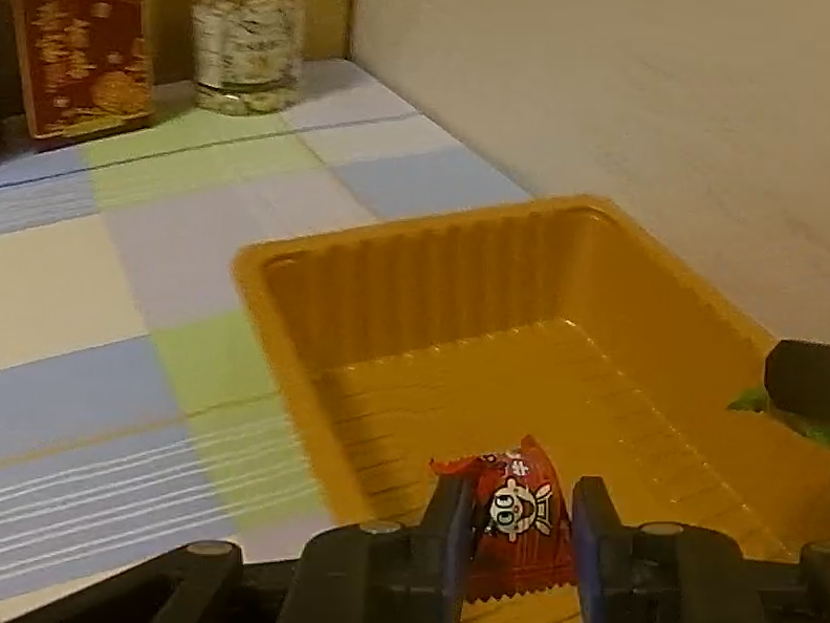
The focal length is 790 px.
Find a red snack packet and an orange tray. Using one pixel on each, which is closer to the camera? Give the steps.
Red snack packet: pixel (525, 550), depth ≈ 14.5 cm
Orange tray: pixel (467, 333), depth ≈ 42.3 cm
Compare the depths: 14.5 < 42.3
Closer: red snack packet
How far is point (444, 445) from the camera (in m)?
0.360
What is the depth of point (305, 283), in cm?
36.3
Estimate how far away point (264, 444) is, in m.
0.344
